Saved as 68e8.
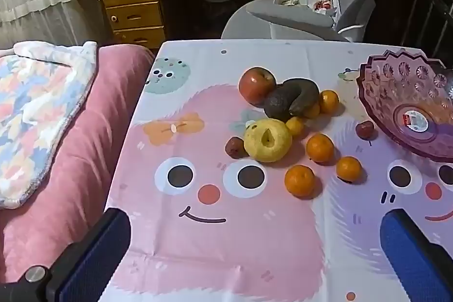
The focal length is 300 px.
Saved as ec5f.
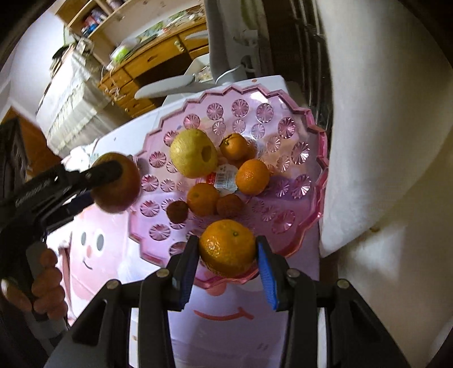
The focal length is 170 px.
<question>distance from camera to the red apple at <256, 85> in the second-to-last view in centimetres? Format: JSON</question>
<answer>{"result_cm": 51.8}</answer>
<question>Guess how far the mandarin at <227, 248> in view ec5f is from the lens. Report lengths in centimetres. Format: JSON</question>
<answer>{"result_cm": 10.7}</answer>
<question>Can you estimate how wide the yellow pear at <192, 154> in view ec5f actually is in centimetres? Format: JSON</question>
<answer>{"result_cm": 5.9}</answer>
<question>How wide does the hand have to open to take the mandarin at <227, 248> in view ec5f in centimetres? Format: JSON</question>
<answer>{"result_cm": 4.0}</answer>
